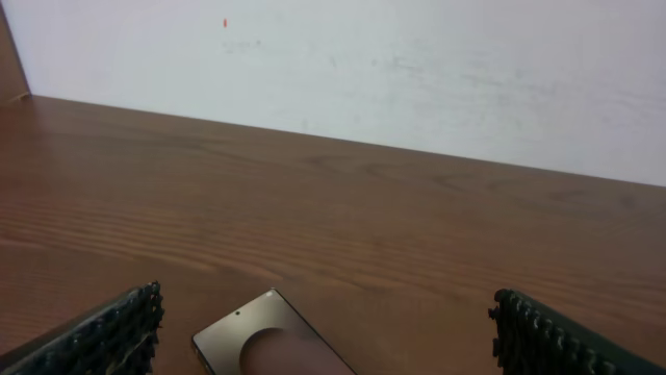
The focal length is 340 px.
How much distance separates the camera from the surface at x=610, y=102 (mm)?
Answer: Its depth is about 588 millimeters.
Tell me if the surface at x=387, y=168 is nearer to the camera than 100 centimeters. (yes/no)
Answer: yes
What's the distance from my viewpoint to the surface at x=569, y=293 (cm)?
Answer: Approximately 36.0 centimeters.
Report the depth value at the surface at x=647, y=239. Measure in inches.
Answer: Roughly 18.9 inches from the viewpoint.
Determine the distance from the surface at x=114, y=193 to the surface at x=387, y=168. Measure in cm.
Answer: They're about 37.7 centimeters apart.
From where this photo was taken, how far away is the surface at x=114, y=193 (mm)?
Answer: Looks like 389 millimeters.
